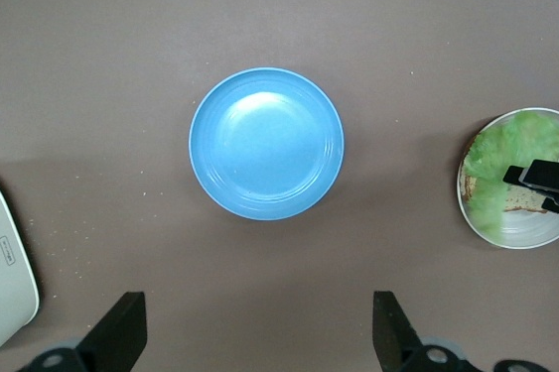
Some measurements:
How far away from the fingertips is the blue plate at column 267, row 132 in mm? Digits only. 356
